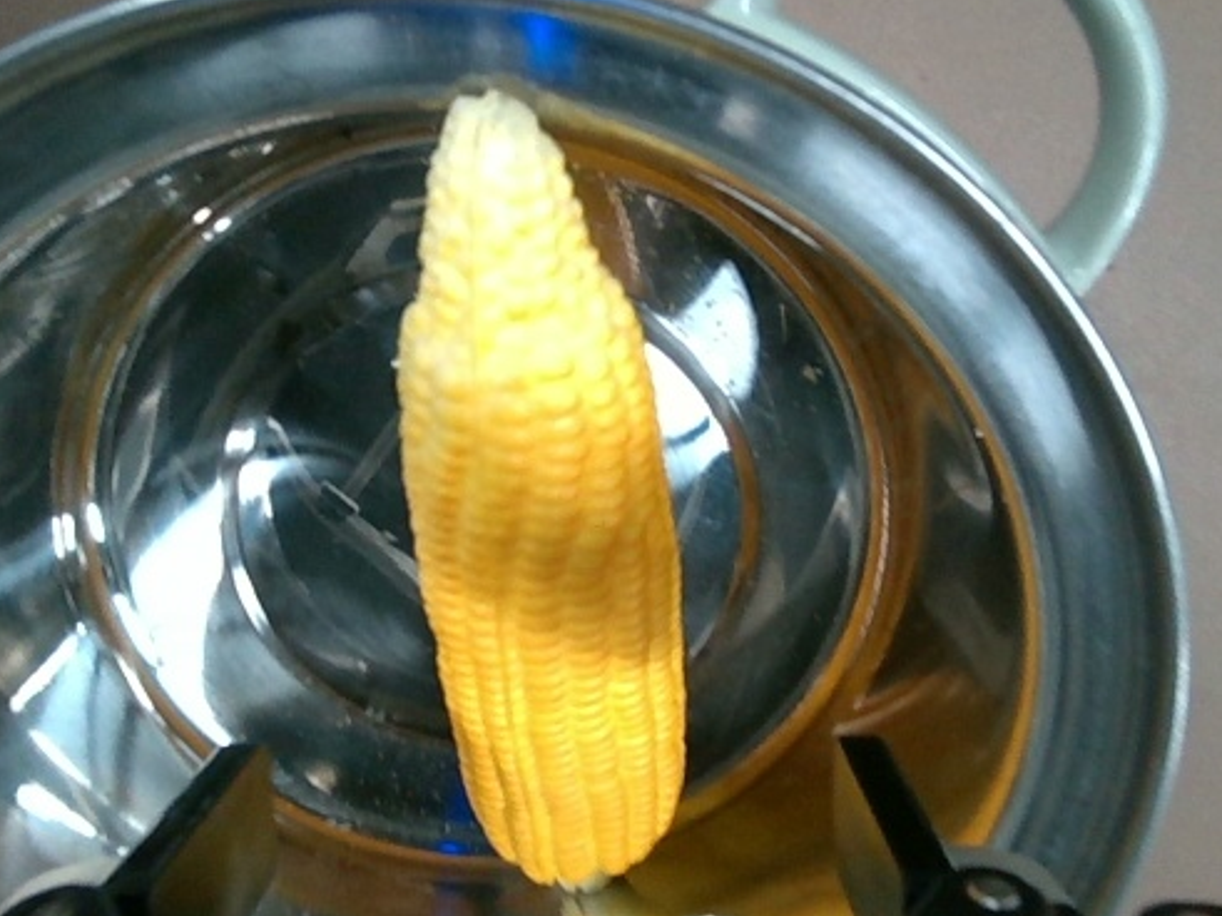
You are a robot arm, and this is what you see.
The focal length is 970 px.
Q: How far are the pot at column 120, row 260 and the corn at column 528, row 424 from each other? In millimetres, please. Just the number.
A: 100
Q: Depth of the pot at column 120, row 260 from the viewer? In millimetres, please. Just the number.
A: 194
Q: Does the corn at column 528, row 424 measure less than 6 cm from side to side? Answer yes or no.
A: yes
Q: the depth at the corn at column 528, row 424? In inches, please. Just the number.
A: 6.1
